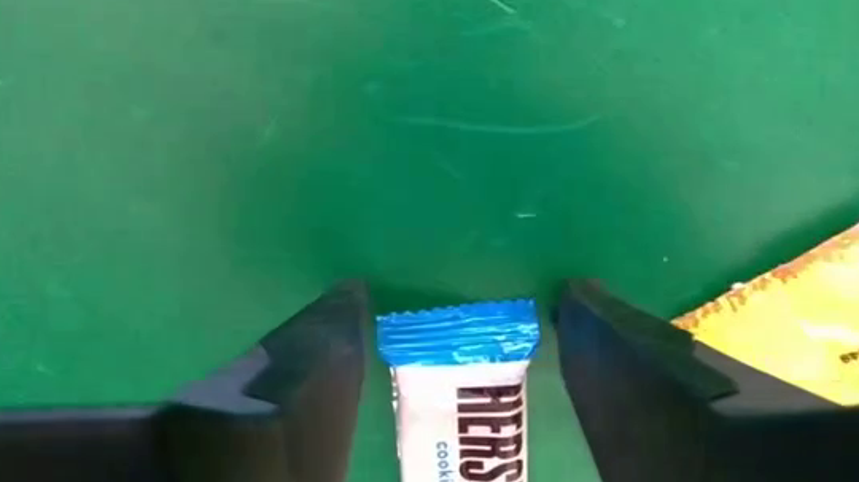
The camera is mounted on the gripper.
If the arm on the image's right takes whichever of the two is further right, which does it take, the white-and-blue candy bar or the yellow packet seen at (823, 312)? the yellow packet
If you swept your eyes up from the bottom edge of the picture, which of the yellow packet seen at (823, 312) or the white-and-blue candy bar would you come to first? the white-and-blue candy bar
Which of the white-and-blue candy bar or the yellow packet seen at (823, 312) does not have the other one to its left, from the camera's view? the white-and-blue candy bar
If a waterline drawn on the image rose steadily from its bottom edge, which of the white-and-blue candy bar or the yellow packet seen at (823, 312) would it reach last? the yellow packet
